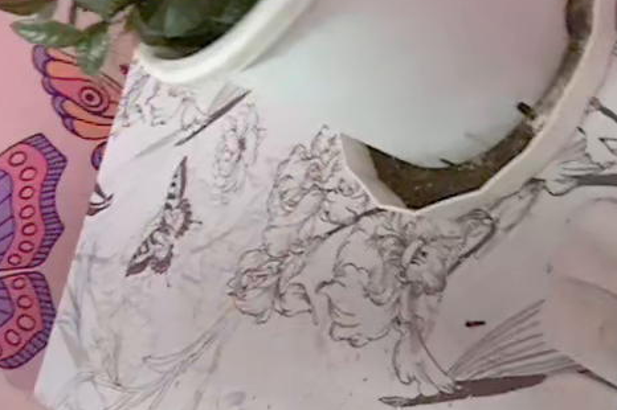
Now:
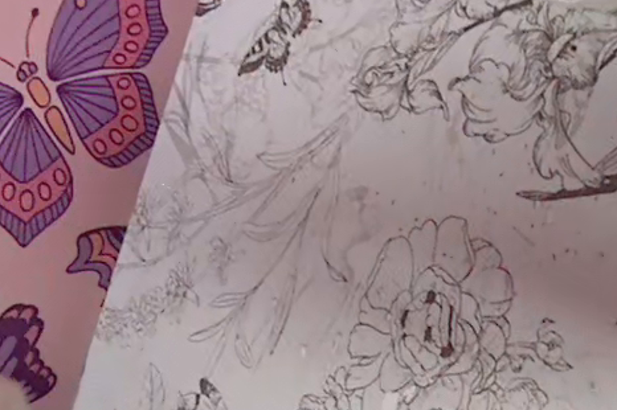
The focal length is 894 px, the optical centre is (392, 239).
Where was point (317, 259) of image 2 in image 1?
out of view
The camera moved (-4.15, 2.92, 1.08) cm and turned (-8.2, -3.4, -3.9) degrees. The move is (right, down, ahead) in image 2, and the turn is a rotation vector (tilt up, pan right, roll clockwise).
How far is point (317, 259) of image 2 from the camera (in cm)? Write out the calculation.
Match in image 1: out of view, so can't triangulate
Estimated depth ≈ 51.3 cm
